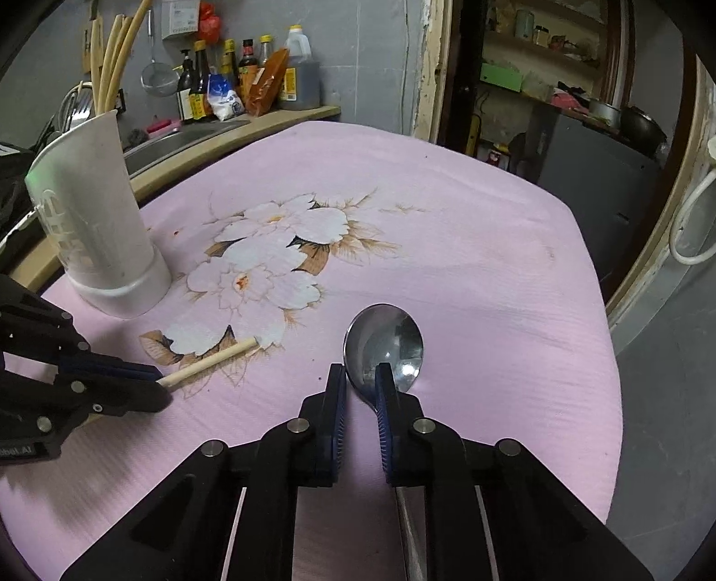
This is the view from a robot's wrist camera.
* **the point at (304, 311) depth:** 15.9 cm
* **deeper object, the point at (401, 418) vs the point at (342, 153):** the point at (342, 153)
* **distance camera to the point at (490, 311):** 15.7 cm
* **depth of the point at (489, 90):** 130.0 cm
* **the point at (589, 320) camera distance:** 14.9 cm
* **the point at (549, 339) observed depth:** 13.9 cm
* **est. distance the point at (549, 339) to the point at (589, 320):** 5.2 cm
